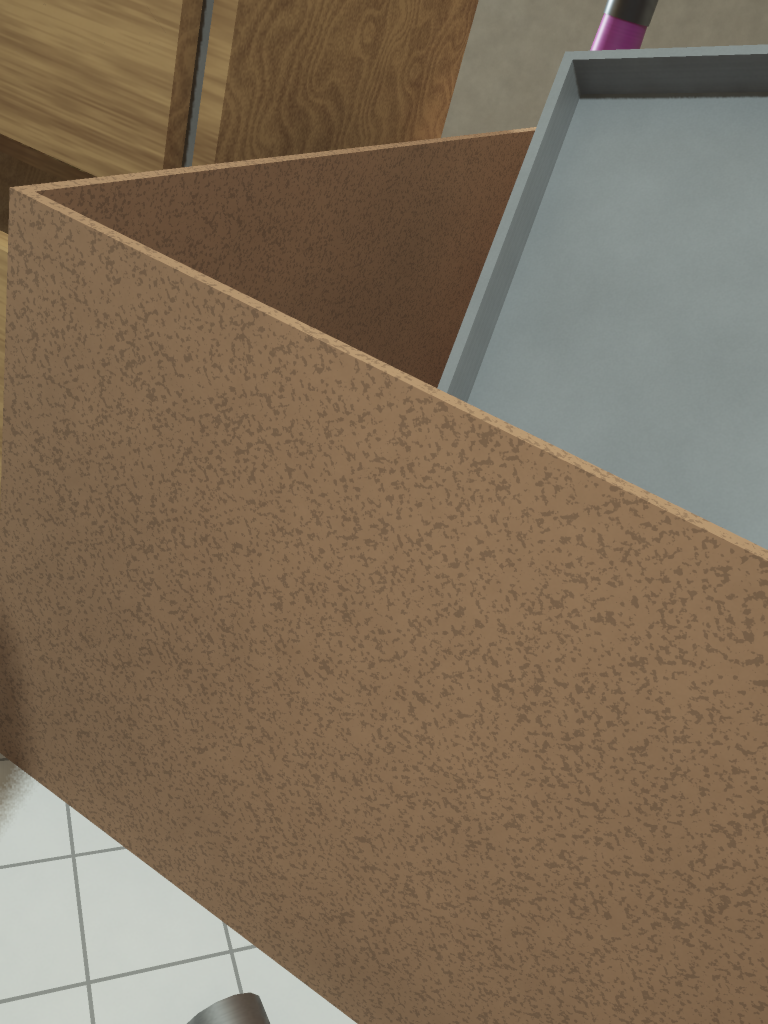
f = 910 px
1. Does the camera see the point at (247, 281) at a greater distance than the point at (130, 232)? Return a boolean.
True
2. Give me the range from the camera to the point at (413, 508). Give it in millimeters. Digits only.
214
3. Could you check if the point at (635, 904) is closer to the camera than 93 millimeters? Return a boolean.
False
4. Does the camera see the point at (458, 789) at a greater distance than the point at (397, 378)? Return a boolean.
True
